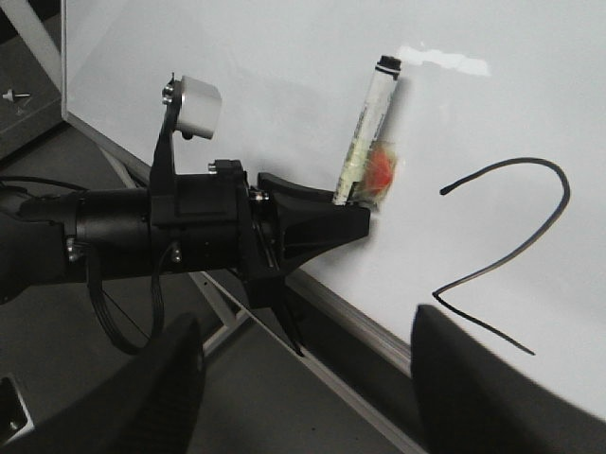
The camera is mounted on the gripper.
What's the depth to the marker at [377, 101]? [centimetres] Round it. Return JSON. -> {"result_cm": 29}
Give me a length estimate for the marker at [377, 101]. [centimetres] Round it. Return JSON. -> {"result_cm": 10}
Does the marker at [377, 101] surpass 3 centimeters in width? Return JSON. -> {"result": false}
